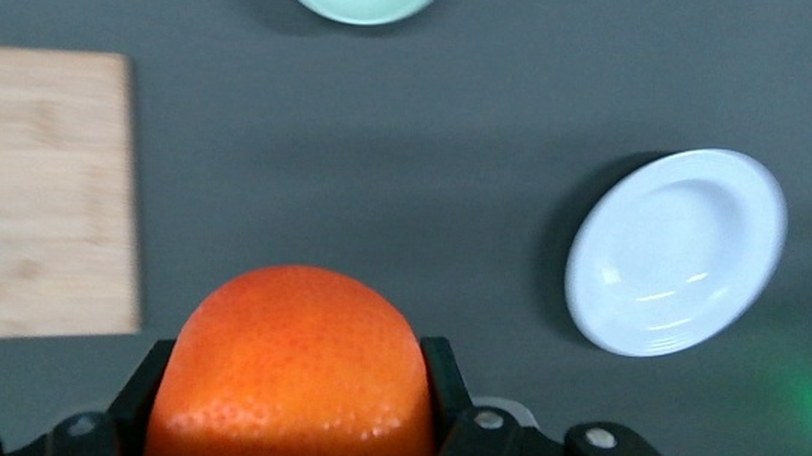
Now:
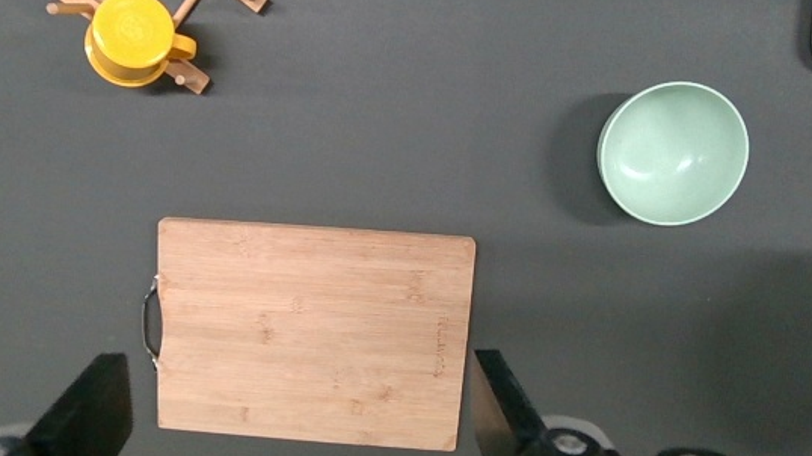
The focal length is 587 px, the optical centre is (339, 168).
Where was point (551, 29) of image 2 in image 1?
out of view
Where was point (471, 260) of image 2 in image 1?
[121, 85]
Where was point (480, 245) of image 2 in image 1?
[138, 64]
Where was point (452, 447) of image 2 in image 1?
[133, 329]
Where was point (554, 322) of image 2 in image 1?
[248, 165]
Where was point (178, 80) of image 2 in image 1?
out of view
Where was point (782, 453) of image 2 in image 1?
[512, 296]
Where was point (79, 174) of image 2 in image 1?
out of view
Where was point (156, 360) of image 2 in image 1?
out of view
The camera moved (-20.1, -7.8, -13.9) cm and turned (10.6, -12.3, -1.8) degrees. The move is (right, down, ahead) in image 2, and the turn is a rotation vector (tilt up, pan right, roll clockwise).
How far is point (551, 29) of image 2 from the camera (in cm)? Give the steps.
In image 1: out of view, so can't triangulate
Estimated depth ≈ 57.6 cm
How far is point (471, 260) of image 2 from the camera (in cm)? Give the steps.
In image 1: (121, 85)
Lens distortion: small
Corrected for the turn = (121, 85) rotated by (-10.6, 12.3, 1.8) degrees = (258, 192)
Disparity in x = 258 − 471 = -213 px
Pixels from centre = 258 − 339 = -81 px
Depth = (focal length × move right − pixels from centre × move ahead) / disparity = (587 × (-20.1) − (-81) × (-13.9)) / (-213) = (-11798.7 − 1125.9) / (-213) = -12924.6 / (-213) = 60.7 cm
